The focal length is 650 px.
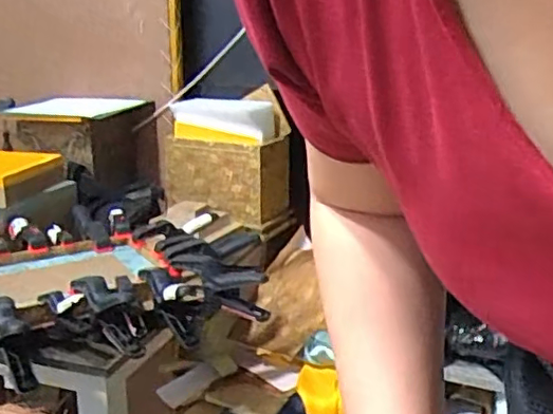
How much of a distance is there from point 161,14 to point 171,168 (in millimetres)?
320

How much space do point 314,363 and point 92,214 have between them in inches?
19.86

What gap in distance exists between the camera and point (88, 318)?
2.989 feet

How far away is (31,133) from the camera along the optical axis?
135.0 cm

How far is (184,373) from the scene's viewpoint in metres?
1.291

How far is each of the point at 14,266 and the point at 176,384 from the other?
0.412 metres

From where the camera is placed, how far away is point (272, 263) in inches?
55.15

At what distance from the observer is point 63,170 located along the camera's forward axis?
4.367 ft

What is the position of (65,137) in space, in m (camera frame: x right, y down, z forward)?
(-0.456, -0.149, 1.405)

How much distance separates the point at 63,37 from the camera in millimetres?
1385

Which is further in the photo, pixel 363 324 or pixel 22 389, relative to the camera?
pixel 22 389

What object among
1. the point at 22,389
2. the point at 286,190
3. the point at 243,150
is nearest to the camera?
the point at 22,389

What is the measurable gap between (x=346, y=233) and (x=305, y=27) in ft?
0.760

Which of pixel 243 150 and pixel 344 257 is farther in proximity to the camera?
pixel 243 150

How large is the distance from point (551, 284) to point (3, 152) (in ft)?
4.715

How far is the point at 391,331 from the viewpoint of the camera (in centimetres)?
46.8

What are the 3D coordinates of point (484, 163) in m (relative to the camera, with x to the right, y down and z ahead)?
(0.074, -0.016, 0.231)

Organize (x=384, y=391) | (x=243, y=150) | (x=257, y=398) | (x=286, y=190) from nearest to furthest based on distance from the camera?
(x=384, y=391), (x=257, y=398), (x=243, y=150), (x=286, y=190)

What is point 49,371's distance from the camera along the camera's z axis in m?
0.840

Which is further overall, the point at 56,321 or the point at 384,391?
the point at 56,321

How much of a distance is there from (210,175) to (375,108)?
3.598 ft

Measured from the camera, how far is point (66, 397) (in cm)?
85.2

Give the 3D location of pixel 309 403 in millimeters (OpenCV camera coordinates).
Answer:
(57, 342, 1117)
